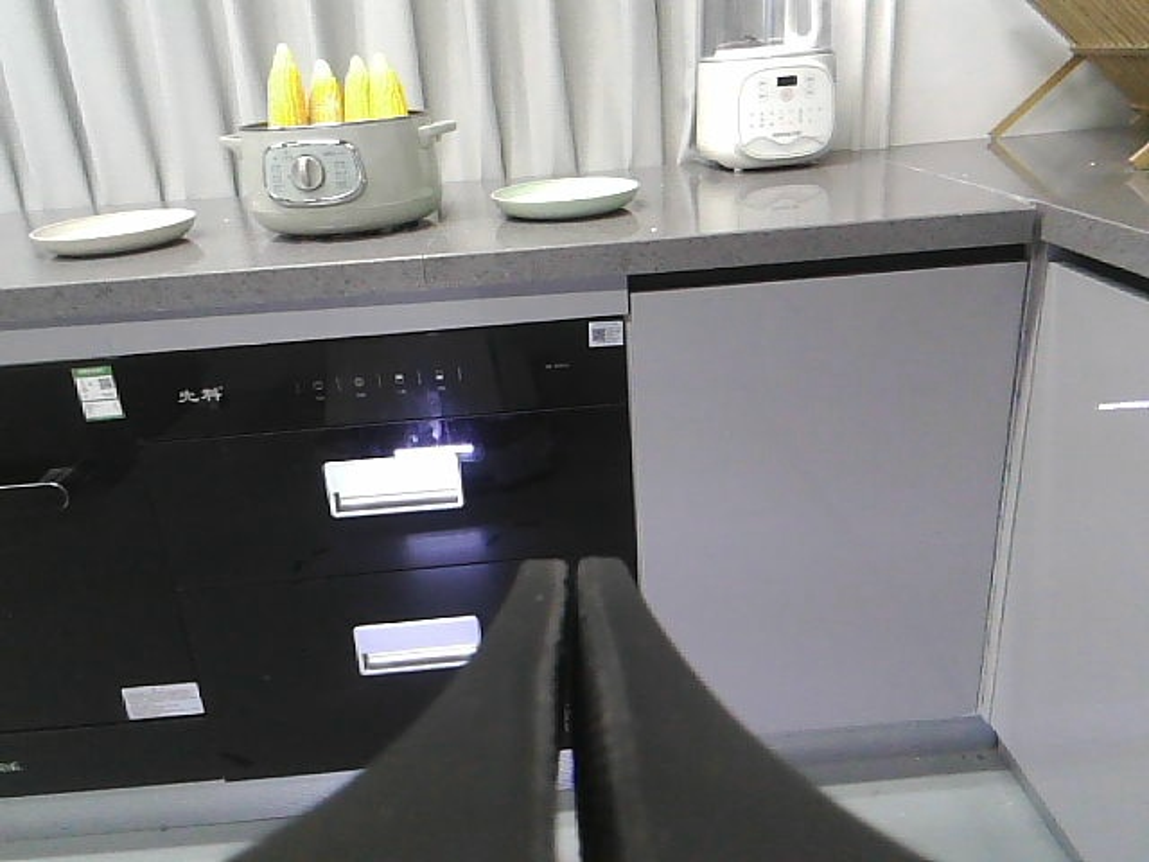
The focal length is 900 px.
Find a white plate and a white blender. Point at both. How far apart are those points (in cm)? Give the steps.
White plate: pixel (600, 198), depth ≈ 111.0 cm
White blender: pixel (767, 58), depth ≈ 134.1 cm
Offset in the image plane ≈ 36.4 cm
Depth offset = 134.1 - 111.0 = 23.1 cm
Total distance = sqrt(offset in the image plane^2 + depth offset^2) = sqrt(36.4^2 + 23.1^2) = 43.1 cm
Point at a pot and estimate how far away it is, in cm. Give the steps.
Position in the image: (333, 178)
Edge pixels: (240, 182), (437, 169)
Size in pixels = sqrt((437 - 240)^2 + (182 - 169)^2) = 197 px
Real size ≈ 24.2 cm
Depth = focal length * real size / size in pixels = 900 * 24.2 / 197 = 110.6 cm
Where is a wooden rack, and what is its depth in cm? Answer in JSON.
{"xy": [1106, 31], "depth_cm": 132.8}
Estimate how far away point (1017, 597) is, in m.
1.13
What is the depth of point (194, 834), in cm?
132.0
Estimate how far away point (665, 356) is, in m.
1.05
